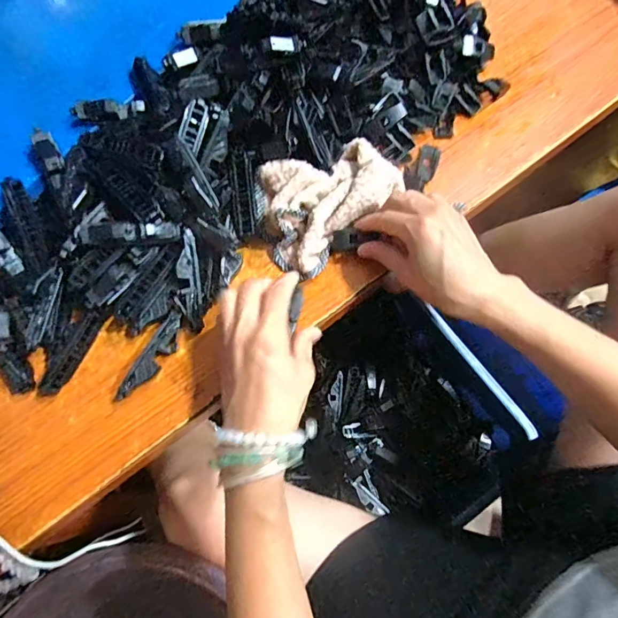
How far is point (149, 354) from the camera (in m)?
0.339
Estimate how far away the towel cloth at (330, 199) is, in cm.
37.5
